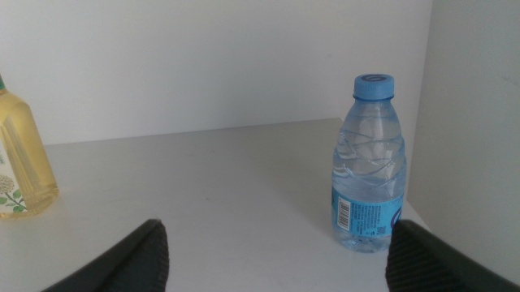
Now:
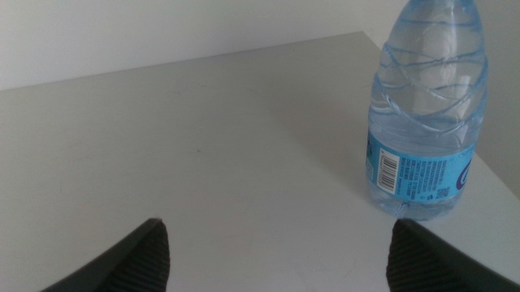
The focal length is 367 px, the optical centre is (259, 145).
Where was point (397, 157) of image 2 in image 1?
[349, 203]
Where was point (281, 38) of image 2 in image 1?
[274, 118]
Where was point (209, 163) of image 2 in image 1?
[214, 208]
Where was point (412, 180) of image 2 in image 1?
[359, 219]
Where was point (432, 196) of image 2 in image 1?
[374, 232]
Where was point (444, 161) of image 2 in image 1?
[379, 206]
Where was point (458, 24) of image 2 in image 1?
[383, 118]
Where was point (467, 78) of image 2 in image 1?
[390, 152]
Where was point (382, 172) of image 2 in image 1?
[340, 214]
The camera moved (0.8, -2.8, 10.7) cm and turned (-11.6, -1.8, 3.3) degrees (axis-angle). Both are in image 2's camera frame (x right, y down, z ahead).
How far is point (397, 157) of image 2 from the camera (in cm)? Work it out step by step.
Match in image 1: (349, 203)
Lens distortion: small
Without the rotation = (349, 203) rotated by (11.6, 1.8, -3.3) degrees = (361, 123)
Disparity in x = 361 - 397 = -36 px
Pixels from centre = 361 - 259 = 102 px
Depth = (focal length * move right - pixels from centre * move ahead) / disparity = (367 * 0.8 - 102 * 10.7) / (-36) = (293.6 - 1091.4) / (-36) = -797.8 / (-36) = 22.2 cm
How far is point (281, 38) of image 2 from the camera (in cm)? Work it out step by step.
Match in image 1: (274, 118)
Lens distortion: small
Without the rotation = (274, 118) rotated by (11.6, 1.8, -3.3) degrees = (283, 40)
Disparity in x = 283 - 281 = 2 px, too small to triangulate
Estimated depth ~ 52.6 cm
